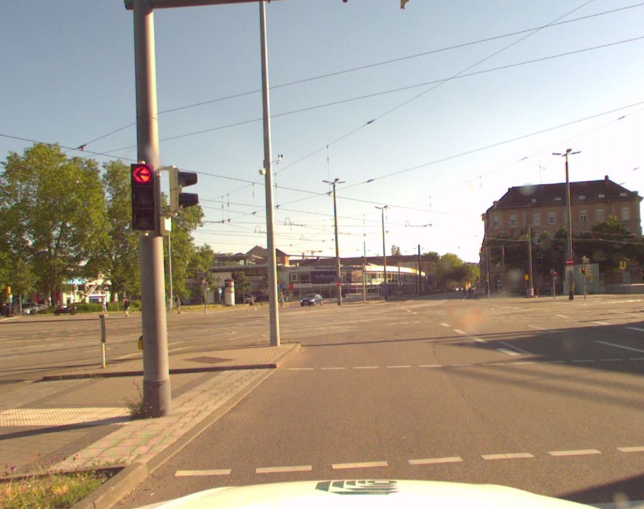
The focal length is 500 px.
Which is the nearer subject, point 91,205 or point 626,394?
point 626,394

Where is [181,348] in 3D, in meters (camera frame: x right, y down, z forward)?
(-4.16, 2.80, 14.93)

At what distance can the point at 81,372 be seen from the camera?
406 inches

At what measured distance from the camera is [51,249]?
58848 millimetres

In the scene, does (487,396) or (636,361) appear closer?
(487,396)

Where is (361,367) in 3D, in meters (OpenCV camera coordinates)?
(0.85, 2.35, 10.24)

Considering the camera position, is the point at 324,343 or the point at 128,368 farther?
the point at 324,343

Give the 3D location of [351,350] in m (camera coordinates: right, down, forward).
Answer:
(0.84, 2.60, 13.46)

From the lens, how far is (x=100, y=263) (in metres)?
63.6

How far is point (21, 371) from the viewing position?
37.3 ft

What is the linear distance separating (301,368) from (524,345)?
279 inches

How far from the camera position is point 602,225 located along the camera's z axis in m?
76.3

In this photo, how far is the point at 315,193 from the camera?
19.8 m

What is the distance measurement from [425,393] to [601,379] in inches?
134

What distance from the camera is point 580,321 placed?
21417 millimetres

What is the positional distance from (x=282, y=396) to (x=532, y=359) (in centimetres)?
654

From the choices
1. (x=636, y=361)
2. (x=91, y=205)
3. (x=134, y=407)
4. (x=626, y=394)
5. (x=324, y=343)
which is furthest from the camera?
(x=91, y=205)

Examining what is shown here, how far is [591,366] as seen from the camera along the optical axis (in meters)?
9.77

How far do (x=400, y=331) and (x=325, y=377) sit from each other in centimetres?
1018

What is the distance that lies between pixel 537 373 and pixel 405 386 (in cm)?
292

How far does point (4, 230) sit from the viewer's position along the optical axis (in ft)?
186

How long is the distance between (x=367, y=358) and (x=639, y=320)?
16.5 metres

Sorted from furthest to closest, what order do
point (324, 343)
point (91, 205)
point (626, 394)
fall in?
point (91, 205), point (324, 343), point (626, 394)
